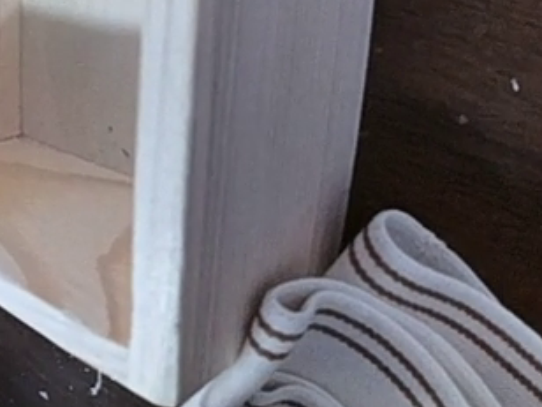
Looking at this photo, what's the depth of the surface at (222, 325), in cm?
7.7 centimeters
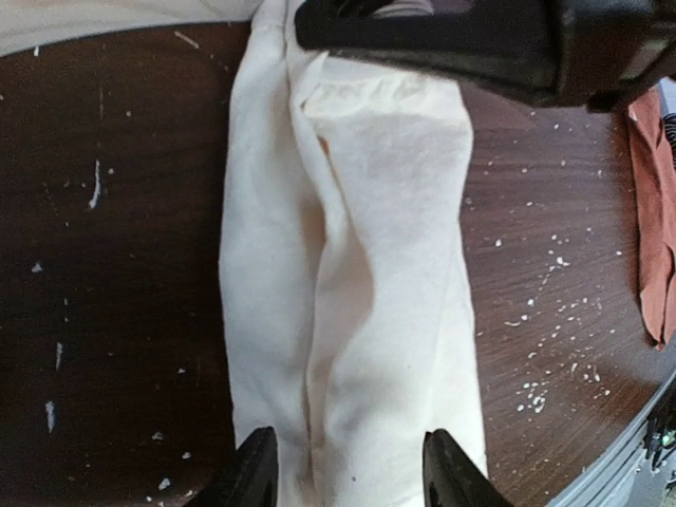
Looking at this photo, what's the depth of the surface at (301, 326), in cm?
11.0 centimeters
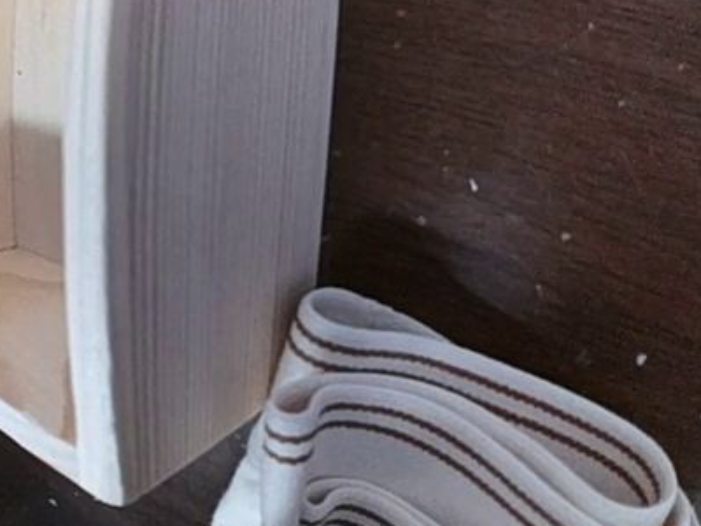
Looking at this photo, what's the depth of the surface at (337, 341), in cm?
8.7 centimeters
